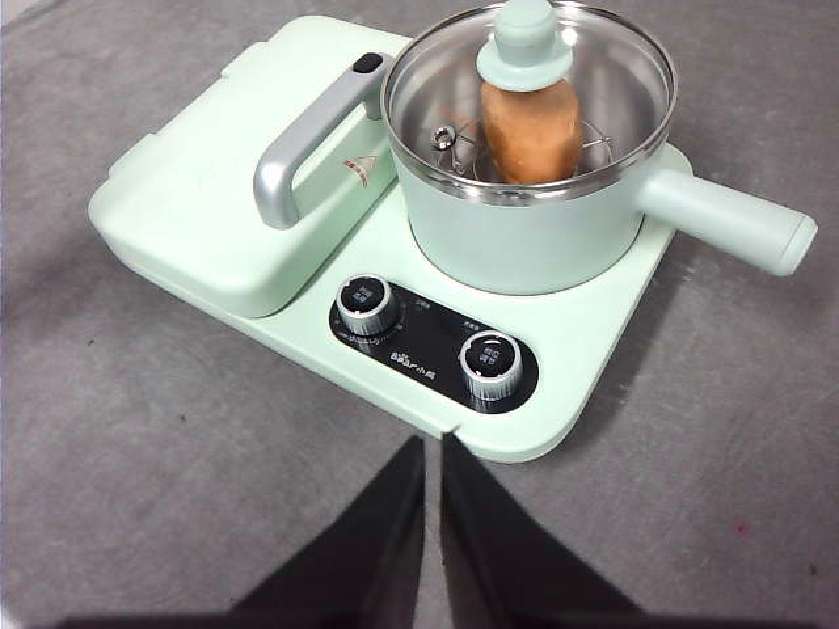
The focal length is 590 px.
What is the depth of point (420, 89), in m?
0.354
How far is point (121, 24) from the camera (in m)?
0.705
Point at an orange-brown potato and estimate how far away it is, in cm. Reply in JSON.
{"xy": [531, 127], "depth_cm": 31.8}
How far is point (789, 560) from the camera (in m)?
0.310
